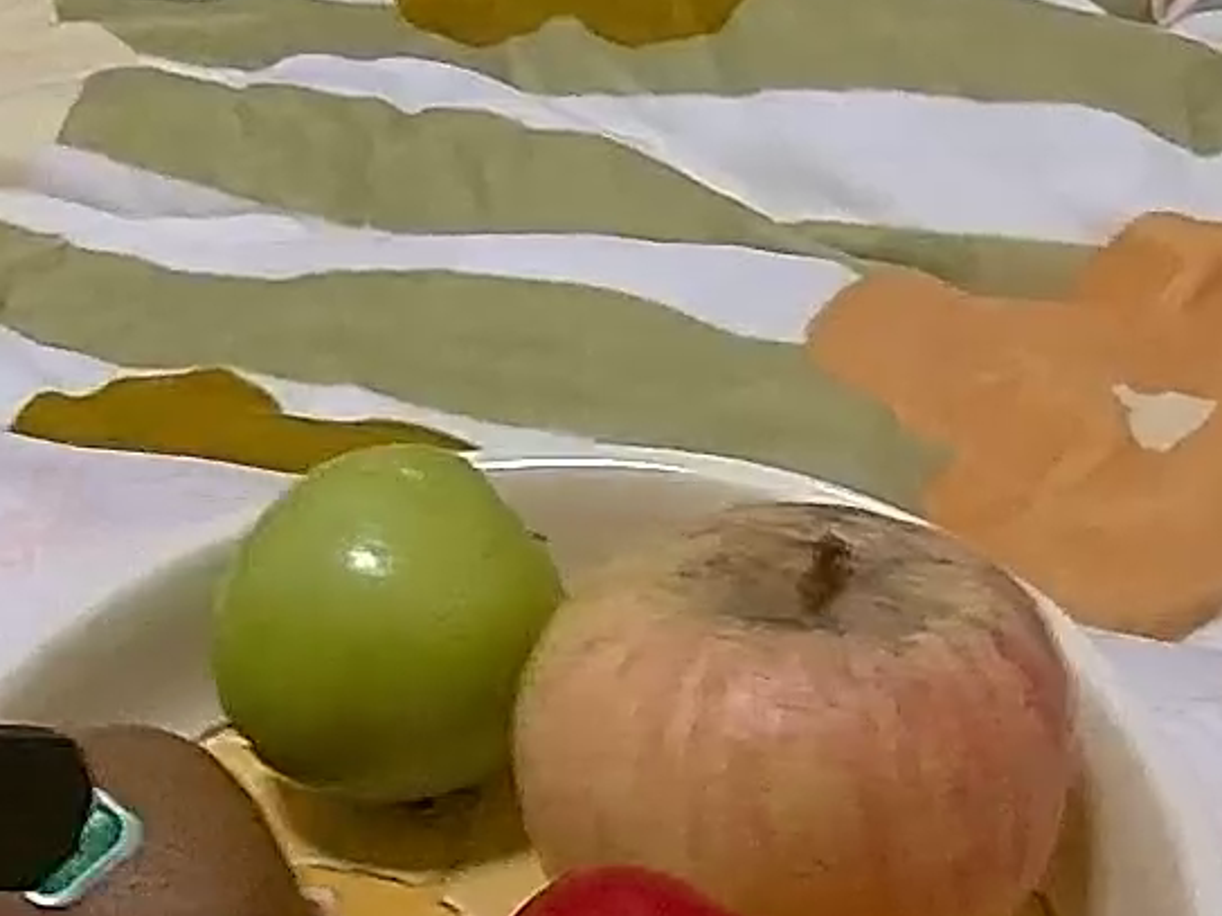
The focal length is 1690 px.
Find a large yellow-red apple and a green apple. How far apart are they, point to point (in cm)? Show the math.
Large yellow-red apple: at (797, 737), depth ~ 19.8 cm
Green apple: at (381, 624), depth ~ 24.6 cm
Offset across the image ~ 5.7 cm
Depth offset = 24.6 - 19.8 = 4.8 cm
Distance = sqrt(offset across the image**2 + depth offset**2) = sqrt(5.7**2 + 4.8**2) = 7.5 cm
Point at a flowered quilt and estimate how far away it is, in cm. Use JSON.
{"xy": [804, 106], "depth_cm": 74.8}
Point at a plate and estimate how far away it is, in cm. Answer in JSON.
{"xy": [1142, 782], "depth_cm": 22.5}
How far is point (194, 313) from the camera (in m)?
0.737
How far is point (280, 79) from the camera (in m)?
0.859
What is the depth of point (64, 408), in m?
0.708
